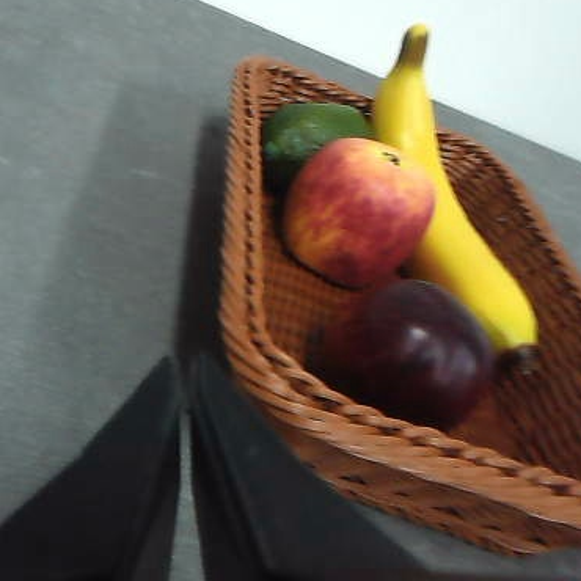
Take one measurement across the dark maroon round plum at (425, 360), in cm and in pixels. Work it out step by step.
Physical size ≈ 5.2 cm
Edges: (357, 316), (480, 396)
Size in the image = √((480 - 357)² + (396 - 316)²) = 147 px
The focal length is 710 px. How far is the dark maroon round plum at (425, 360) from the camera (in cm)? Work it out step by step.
Distance from the camera = focal length × physical size / size in the image = 710 × 5.2 / 147 = 25.1 cm
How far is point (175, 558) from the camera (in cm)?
22.2
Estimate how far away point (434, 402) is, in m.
0.255
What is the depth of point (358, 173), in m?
0.335
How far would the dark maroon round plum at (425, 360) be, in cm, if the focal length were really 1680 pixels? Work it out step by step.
Distance from the camera = focal length × physical size / size in the image = 1680 × 5.2 / 147 = 59.4 cm
